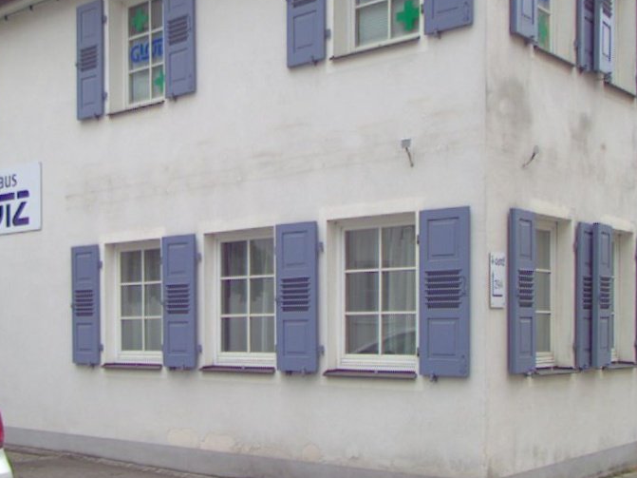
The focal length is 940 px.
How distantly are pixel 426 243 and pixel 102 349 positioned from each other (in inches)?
165

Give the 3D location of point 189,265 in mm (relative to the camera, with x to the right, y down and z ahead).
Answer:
(-1327, 250, 9623)

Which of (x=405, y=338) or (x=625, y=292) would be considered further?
(x=625, y=292)

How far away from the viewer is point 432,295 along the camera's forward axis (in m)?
8.07

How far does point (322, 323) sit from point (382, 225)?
99 cm

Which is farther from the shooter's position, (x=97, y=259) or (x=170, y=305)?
(x=97, y=259)

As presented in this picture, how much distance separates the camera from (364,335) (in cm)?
902

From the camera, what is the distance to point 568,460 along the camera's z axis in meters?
9.04

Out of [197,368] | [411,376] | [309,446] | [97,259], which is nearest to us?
[411,376]

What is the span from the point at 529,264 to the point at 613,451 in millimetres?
2750

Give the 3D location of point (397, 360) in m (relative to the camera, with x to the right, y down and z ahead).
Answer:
(0.68, 1.03, 8.47)

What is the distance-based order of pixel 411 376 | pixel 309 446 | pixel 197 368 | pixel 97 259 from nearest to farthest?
pixel 411 376 < pixel 309 446 < pixel 197 368 < pixel 97 259

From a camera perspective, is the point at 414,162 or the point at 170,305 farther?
the point at 170,305

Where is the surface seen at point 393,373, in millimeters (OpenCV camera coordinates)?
(630, 1119, 8296)

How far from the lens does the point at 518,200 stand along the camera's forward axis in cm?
836

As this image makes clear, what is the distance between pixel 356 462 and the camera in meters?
8.45

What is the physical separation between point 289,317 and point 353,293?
2.21 feet

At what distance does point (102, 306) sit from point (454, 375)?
4.37 metres

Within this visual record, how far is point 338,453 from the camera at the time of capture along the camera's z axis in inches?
338

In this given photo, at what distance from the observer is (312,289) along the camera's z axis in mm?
8713

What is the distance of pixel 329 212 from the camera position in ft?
28.9

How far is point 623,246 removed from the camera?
35.5ft

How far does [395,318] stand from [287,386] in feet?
3.83
